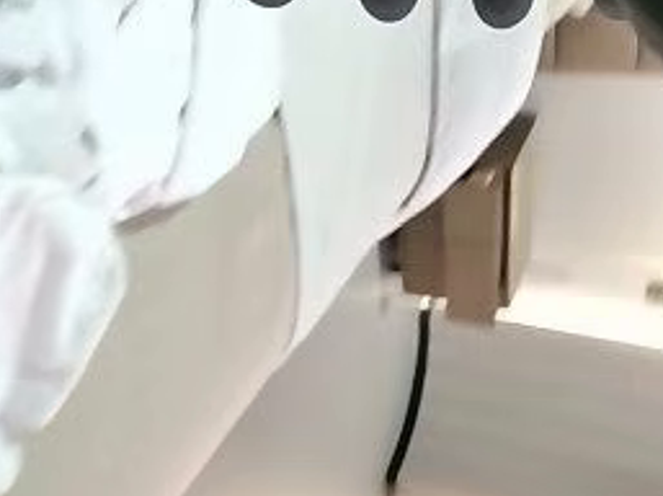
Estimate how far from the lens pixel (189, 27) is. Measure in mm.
Approx. 431 mm.
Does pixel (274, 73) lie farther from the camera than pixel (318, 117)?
No.
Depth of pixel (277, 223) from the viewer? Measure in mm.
Approx. 652 mm.
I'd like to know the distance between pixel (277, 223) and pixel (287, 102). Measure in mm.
Approx. 99 mm.
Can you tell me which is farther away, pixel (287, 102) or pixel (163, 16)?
Pixel (287, 102).
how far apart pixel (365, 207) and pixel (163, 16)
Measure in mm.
Approx. 449 mm.
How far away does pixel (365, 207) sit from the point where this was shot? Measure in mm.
Approx. 837 mm.
